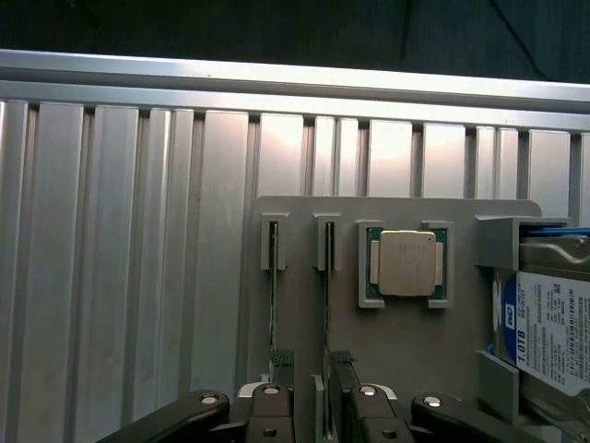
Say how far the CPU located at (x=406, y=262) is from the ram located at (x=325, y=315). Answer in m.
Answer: 0.064 m
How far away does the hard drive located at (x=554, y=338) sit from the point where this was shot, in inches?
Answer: 7.5 in
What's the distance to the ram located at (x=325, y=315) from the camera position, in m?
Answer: 0.241 m
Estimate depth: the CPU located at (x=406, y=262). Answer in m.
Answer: 0.240 m
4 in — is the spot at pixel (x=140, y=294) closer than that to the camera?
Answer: no
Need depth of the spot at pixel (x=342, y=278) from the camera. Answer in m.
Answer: 0.251 m
